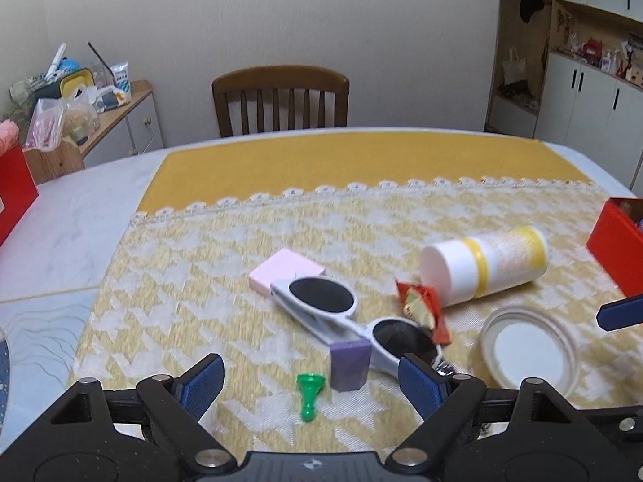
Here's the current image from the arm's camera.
(1) If each had a box made to fit it snugly and you swapped their boxes, which would not fit in its new box, the small purple block at [349, 359] or the small bottle at [471, 268]?
Solution: the small bottle
(2) In Hebrew reading order, which of the small purple block at [349, 359] or the small bottle at [471, 268] would be read first?
Solution: the small bottle
(3) If an opening were sized for the small bottle at [471, 268] but the small purple block at [349, 359] needed to pass through, would it be too narrow or too wide?
Solution: too wide
(4) Suppose the small bottle at [471, 268] and the small purple block at [349, 359] trade spots. Would the small bottle at [471, 268] then be the one farther right in the image?
Solution: no
